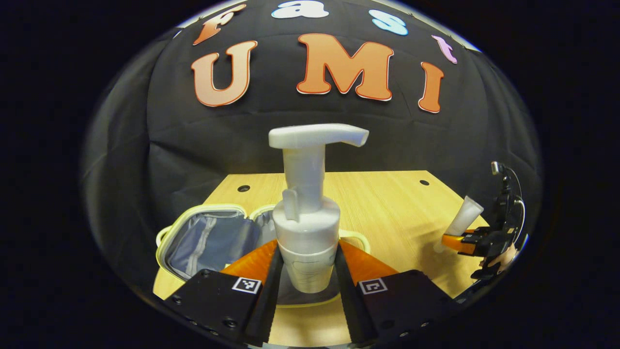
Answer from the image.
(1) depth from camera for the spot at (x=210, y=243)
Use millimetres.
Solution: About 295 mm.
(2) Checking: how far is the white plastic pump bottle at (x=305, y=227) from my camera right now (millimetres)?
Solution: About 88 mm.
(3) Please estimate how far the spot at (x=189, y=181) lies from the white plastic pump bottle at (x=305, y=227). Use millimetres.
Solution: About 887 mm.
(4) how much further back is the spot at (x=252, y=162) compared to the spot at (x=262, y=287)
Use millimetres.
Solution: About 631 mm.
